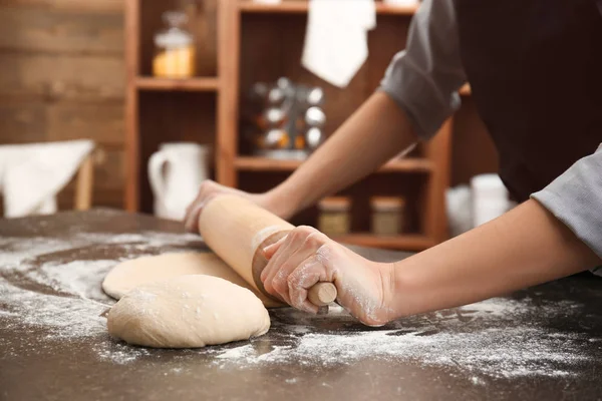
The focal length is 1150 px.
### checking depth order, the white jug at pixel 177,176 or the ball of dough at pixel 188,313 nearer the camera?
The ball of dough is in front.

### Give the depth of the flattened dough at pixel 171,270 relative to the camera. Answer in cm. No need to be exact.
165 cm from the camera.

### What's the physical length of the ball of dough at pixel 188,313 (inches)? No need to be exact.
I'd say 8 in.

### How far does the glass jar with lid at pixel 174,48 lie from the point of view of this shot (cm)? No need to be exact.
About 282 cm from the camera.

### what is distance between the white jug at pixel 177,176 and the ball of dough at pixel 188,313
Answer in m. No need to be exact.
Around 1.40 m, point to point.

